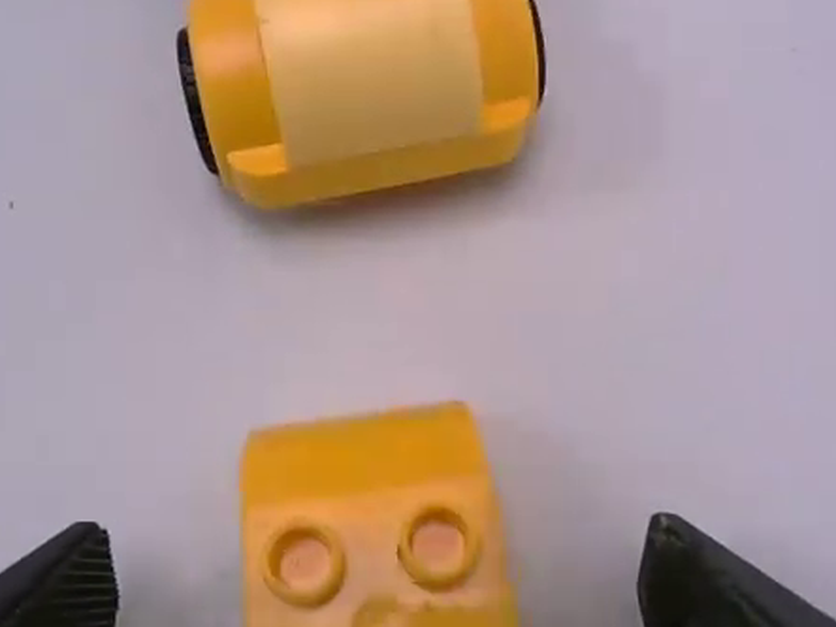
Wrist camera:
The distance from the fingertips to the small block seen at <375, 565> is 1.3 cm.
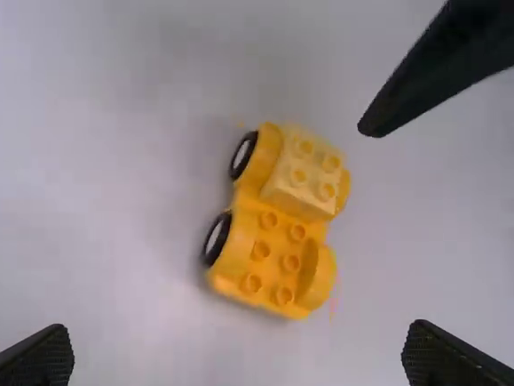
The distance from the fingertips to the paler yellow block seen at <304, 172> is 8.7 cm.
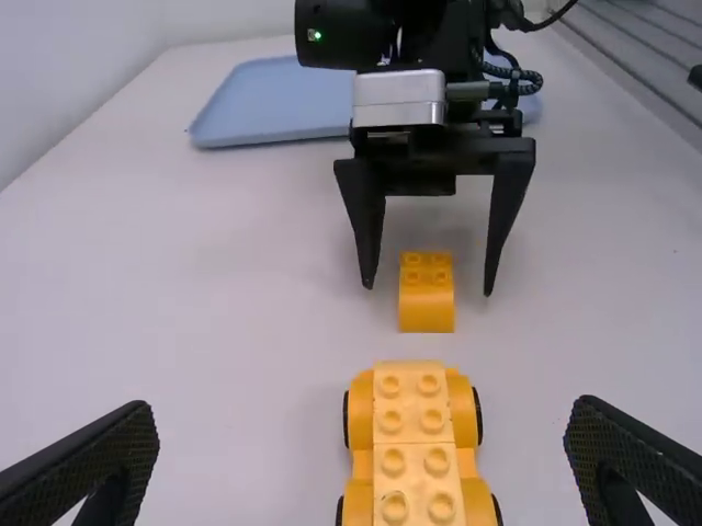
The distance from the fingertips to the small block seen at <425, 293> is 15.6 cm.
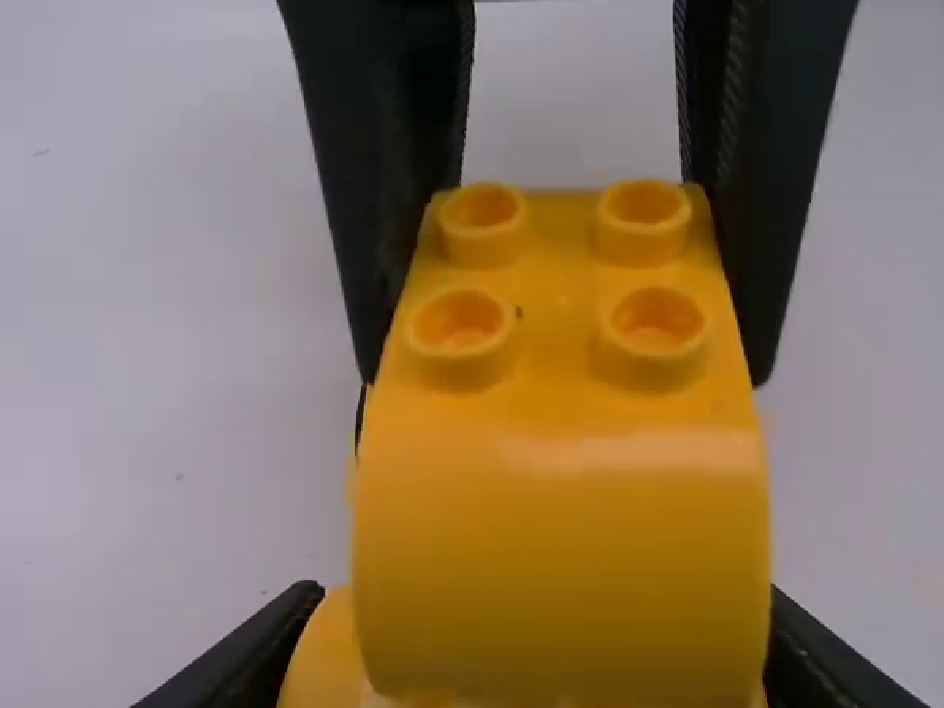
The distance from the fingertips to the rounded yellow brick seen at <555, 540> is 5.2 cm.
